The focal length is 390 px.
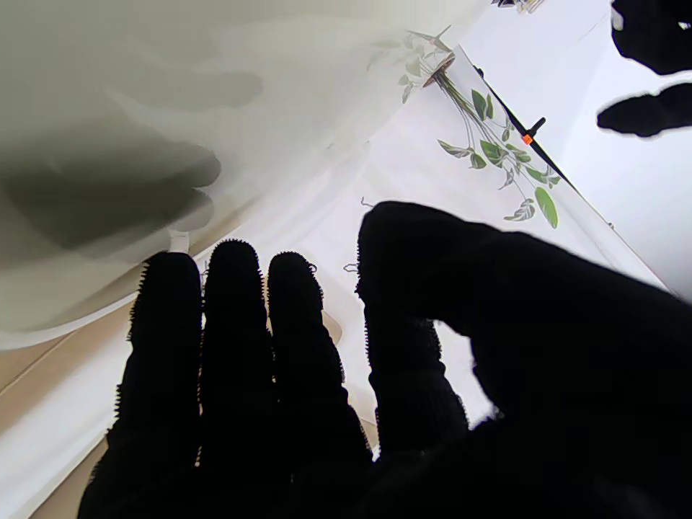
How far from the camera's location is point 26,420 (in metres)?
0.277

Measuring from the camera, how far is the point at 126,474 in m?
0.075

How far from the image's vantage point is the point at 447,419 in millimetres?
93

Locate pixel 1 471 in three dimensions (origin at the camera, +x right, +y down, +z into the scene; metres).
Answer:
(-0.243, 0.150, 0.256)

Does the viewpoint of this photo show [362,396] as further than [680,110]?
Yes

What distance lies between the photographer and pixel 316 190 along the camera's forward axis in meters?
0.590

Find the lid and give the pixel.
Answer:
[31, 145]

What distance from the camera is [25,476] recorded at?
265 mm

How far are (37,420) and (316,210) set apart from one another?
0.398 m

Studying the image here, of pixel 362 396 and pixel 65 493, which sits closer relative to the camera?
pixel 65 493

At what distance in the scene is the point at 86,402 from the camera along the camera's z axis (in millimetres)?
306

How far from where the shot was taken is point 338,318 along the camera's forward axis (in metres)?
0.497

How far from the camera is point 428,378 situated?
0.100 m

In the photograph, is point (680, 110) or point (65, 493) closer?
point (680, 110)

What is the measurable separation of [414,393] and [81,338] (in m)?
0.336

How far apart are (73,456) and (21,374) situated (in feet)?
0.251

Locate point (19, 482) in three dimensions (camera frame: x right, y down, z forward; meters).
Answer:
(-0.234, 0.160, 0.261)

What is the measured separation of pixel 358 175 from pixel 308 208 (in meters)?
0.141
